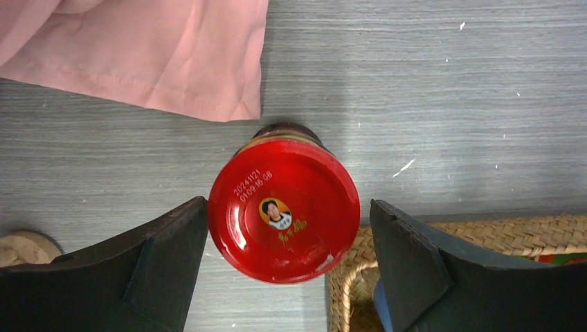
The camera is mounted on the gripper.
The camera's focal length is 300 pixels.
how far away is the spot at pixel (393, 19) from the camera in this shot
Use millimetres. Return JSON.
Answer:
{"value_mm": 236}
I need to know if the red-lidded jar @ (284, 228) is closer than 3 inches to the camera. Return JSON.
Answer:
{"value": false}
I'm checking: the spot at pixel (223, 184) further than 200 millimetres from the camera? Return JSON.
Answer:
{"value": false}
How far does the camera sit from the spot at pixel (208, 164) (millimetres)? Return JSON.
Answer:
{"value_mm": 259}
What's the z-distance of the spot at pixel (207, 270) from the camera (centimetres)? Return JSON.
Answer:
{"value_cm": 28.0}
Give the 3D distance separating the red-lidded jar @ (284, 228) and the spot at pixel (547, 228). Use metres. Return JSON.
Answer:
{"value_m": 0.237}
